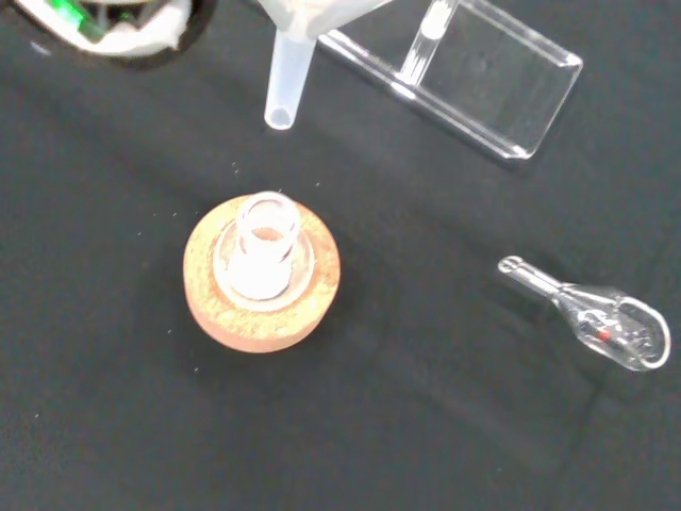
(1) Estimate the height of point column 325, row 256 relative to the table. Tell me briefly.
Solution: Its height is 2.9 centimetres.
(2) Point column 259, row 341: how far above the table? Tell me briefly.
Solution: It's 2.2 centimetres up.
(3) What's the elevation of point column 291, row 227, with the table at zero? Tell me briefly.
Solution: Its height is 7.5 centimetres.
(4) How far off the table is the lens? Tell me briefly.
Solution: The camera is at 33.9 centimetres.
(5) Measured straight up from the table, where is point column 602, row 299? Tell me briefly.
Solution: Its height is 2.1 centimetres.
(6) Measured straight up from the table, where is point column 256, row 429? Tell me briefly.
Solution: It's 0.0 centimetres up.
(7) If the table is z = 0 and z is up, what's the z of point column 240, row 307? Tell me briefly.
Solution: Its height is 2.8 centimetres.
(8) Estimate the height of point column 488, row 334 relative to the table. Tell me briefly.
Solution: It's 0.0 centimetres up.
